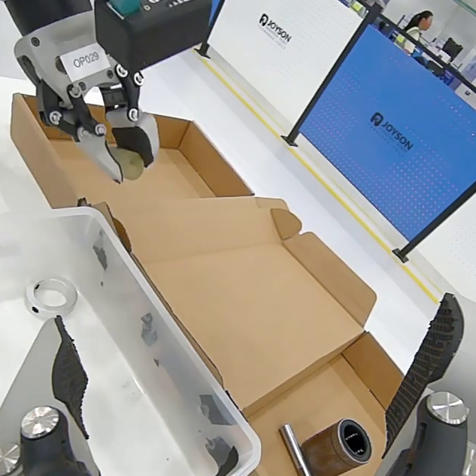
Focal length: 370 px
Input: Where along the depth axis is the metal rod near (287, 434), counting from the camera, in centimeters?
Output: 43.2 centimeters
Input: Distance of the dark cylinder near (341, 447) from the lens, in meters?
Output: 0.384 meters
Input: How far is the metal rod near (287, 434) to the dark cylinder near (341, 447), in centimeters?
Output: 7.1 centimeters
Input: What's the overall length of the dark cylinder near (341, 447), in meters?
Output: 0.075 meters
